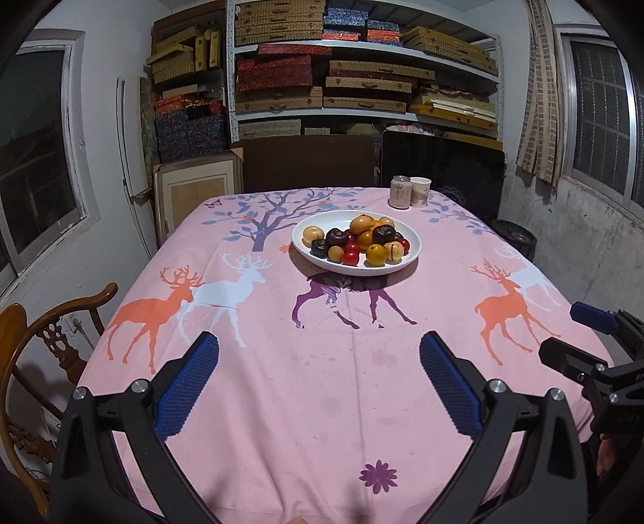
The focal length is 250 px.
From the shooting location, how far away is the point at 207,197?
1.420m

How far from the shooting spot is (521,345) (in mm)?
266

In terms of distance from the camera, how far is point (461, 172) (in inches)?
54.94

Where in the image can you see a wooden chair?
(48, 335)

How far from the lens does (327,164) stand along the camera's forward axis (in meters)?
1.457

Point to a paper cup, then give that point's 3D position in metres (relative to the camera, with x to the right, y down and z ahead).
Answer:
(420, 192), at (0.309, -0.223, 0.685)

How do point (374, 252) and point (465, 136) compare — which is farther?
point (465, 136)

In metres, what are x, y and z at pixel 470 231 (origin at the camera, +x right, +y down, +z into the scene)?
(0.402, -0.091, 0.561)

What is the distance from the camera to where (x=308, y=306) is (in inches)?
14.39

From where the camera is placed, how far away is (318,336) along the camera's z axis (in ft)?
1.044

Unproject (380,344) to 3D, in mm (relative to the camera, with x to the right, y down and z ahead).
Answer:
(81, 102, 304)

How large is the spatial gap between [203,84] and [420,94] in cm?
161.4

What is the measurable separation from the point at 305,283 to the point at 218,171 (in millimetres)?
1291

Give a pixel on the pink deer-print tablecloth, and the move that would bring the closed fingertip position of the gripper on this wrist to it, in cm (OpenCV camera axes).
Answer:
(322, 383), offset (0.5, 9.8, 12.6)

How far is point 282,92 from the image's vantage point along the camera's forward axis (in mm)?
1205

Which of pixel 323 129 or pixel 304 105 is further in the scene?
pixel 323 129

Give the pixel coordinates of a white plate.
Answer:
[306,248]

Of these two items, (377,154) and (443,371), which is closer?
(443,371)

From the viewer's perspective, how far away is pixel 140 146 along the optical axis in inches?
46.83

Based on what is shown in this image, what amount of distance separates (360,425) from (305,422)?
2.21 inches

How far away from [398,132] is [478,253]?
3.670 ft
